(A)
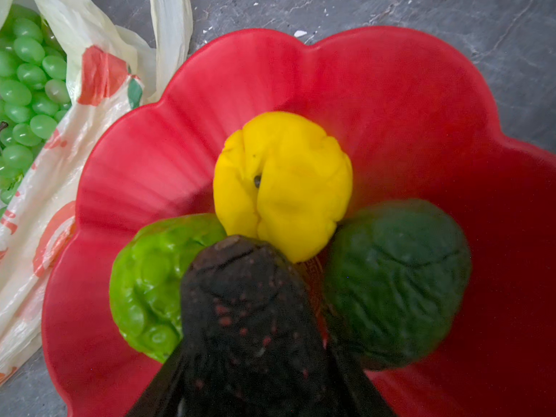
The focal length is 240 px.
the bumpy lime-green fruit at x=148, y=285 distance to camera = 9.9 centimeters
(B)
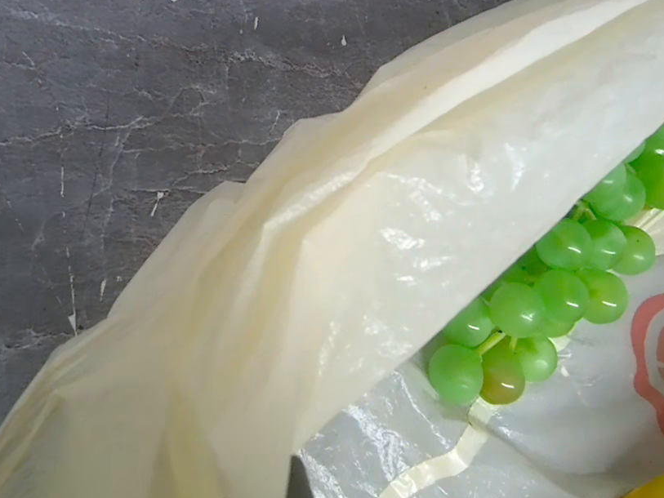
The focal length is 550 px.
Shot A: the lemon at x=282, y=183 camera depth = 9.1 centimeters
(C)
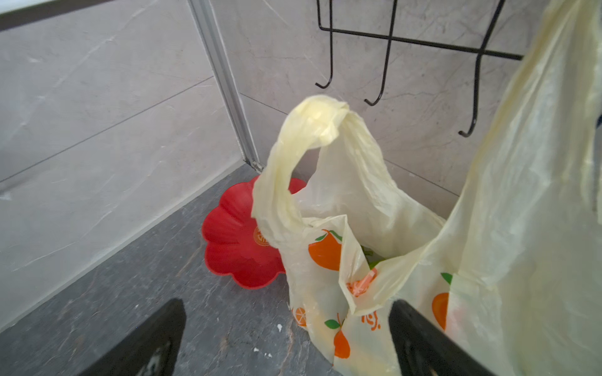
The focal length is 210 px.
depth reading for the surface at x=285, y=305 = 37.7 centimeters
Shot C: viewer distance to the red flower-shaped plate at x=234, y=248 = 45.5 centimeters
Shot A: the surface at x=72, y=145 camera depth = 13.4 centimeters
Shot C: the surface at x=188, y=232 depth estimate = 51.0 centimeters
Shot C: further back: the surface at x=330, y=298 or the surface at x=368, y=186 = the surface at x=330, y=298
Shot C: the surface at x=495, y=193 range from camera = 12.1 centimeters
